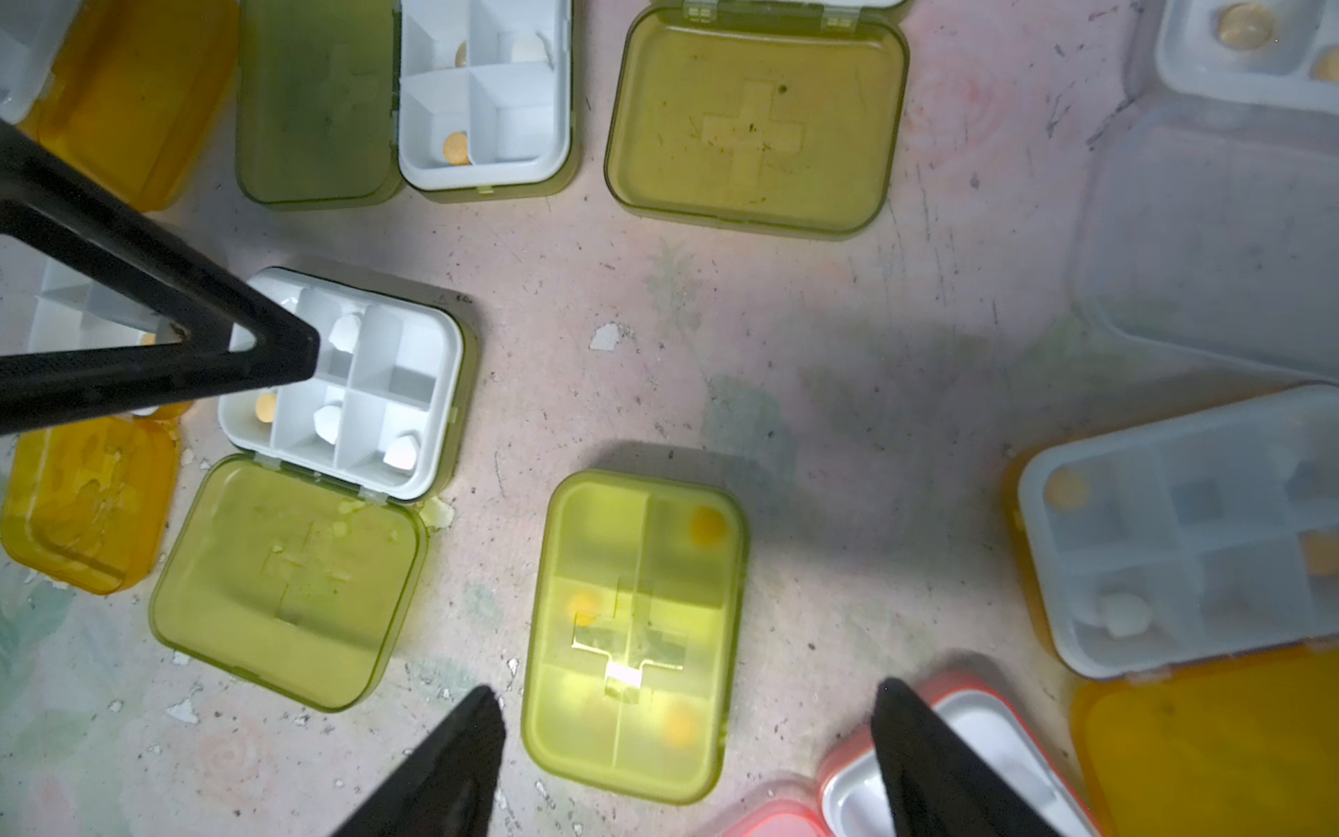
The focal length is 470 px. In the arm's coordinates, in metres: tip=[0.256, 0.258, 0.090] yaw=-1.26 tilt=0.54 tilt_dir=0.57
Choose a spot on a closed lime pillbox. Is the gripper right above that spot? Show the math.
Closed lime pillbox: at (637, 638)
Where the gripper would land: (702, 610)
Offset right in the picture ≈ -0.022 m
Offset up in the picture ≈ -0.010 m
Picture right, in the arm's axes = (cos(yaw), sin(yaw)) = (cos(-1.26), sin(-1.26)) = (0.306, -0.952)
Picture up, in the arm's axes = (-sin(yaw), cos(yaw)) = (0.952, 0.306)
Move = offset right × picture right + offset up × picture up = -0.022 × (0.306, -0.952) + (-0.010) × (0.952, 0.306) = (-0.016, 0.018) m
Goal = tip + move = (0.256, 0.258) + (-0.016, 0.018) = (0.240, 0.276) m
Length of the move = √((-0.016)² + 0.018²) = 0.024 m
Lined up (within 0.02 m)? 0.024 ≥ 0.02, so no
